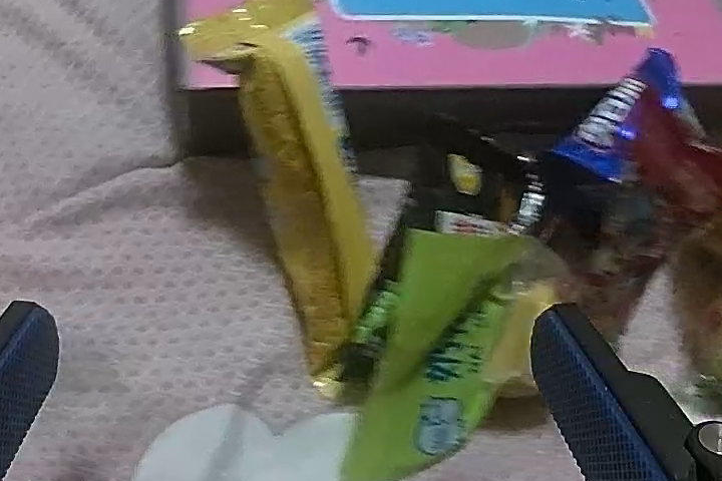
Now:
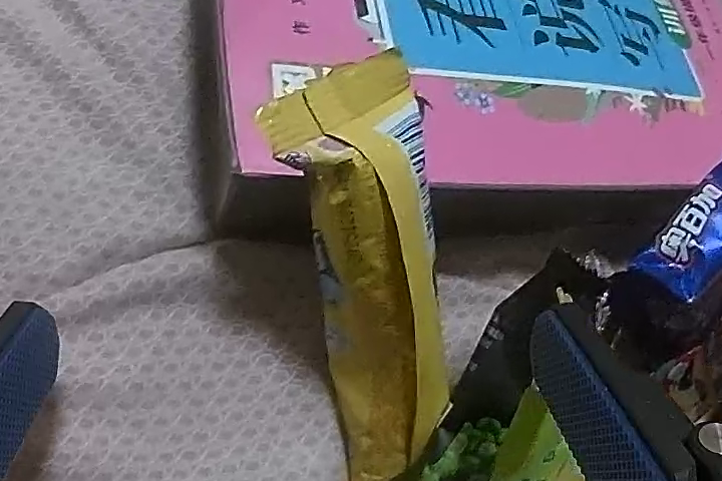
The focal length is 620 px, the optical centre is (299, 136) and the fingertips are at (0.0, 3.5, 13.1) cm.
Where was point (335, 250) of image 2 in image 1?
[259, 134]
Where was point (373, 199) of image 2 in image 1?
[272, 83]
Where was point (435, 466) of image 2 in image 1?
[365, 320]
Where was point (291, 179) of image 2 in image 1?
[226, 91]
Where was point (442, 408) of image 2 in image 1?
[370, 271]
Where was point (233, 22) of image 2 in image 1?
out of view
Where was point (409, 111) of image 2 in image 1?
[309, 24]
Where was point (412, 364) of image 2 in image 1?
[331, 223]
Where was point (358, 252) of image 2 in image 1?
[272, 129]
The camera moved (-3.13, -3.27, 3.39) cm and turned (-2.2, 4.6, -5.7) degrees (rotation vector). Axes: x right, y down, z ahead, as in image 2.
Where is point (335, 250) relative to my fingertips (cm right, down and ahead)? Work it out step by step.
Same point in image 1: (259, 134)
Lens distortion: small
Without the rotation = (259, 134) rotated by (2.2, -4.6, 5.7) degrees = (210, 104)
Disparity in y = 104 - 250 = -146 px
Pixels from centre = 104 - 136 = -32 px
Depth = (focal length * move down - pixels from centre * move ahead) / disparity = (620 * (-3.27) - (-32) * 3.39) / (-146) = (-2027.4 - (-108.48)) / (-146) = -1918.92 / (-146) = 13.1 cm
Right of the camera = (x - centre x) * depth / focal length = (335 - 299) * 13.1 / 620 = 0.8 cm
Down from the camera = (y - centre y) * depth / focal length = (250 - 136) * 13.1 / 620 = 2.4 cm
From the fingertips = (right, down, depth) - fingertips = (0.8, 2.4, 13.1) - (0.0, 3.5, 13.1) = (0.8, -1.1, 0.0) cm
Between the fingers? yes
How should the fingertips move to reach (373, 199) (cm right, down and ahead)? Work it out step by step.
Same point in image 1: (272, 83)
Lens distortion: small
Without the rotation = (272, 83) rotated by (2.2, -4.6, 5.7) degrees = (228, 54)
Disparity in x = 228 - 373 = -145 px
Pixels from centre = 228 - 299 = -71 px
Depth = (focal length * move right - pixels from centre * move ahead) / disparity = (620 * (-3.13) - (-71) * 3.39) / (-145) = (-1940.6 - (-240.69)) / (-145) = -1699.91 / (-145) = 11.7 cm
Right of the camera = (x - centre x) * depth / focal length = (373 - 299) * 11.7 / 620 = 1.4 cm
Down from the camera = (y - centre y) * depth / focal length = (199 - 136) * 11.7 / 620 = 1.2 cm
From the fingertips = (right, down, depth) - fingertips = (1.4, 1.2, 11.7) - (0.0, 3.5, 13.1) = (1.4, -2.3, -1.4) cm
Between the fingers? no
